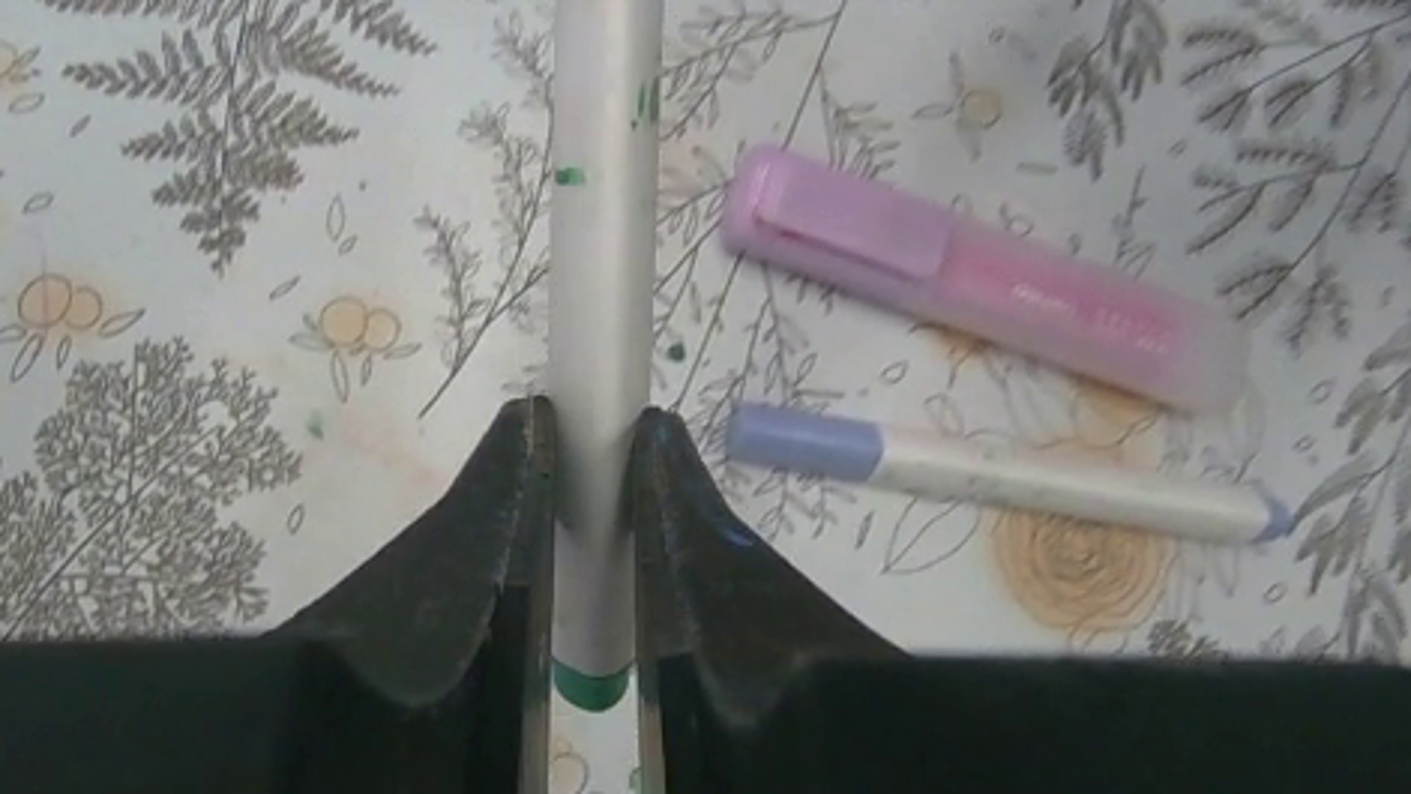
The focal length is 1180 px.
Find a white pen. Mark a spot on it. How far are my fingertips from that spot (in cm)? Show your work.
Where the fingertips would meet: pixel (594, 434), depth ≈ 14.9 cm
White pen: pixel (891, 459), depth ≈ 24.2 cm
Ahead = object depth - fingertip depth = 24.2 - 14.9 = 9.3 cm
Right of the fingertips ≈ 6.0 cm
Down from the fingertips ≈ 1.7 cm
Straight-line distance = √(ahead² + right² + down²) = √(9.3² + 6.0² + 1.7²) = 11.2 cm
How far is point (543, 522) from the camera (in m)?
0.11
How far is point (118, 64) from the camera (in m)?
0.25
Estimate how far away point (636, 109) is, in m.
0.13
